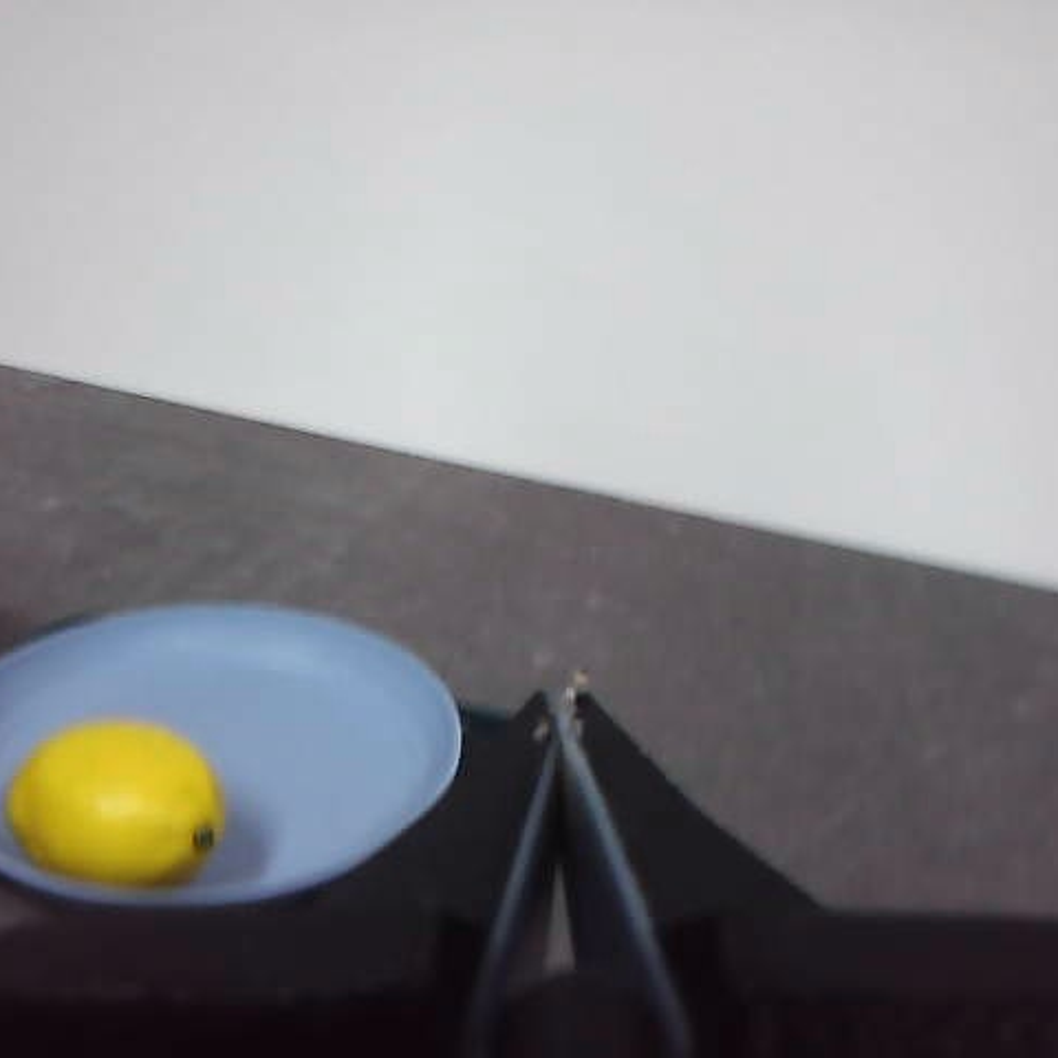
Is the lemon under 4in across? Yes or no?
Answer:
Yes
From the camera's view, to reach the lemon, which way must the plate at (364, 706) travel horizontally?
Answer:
Left
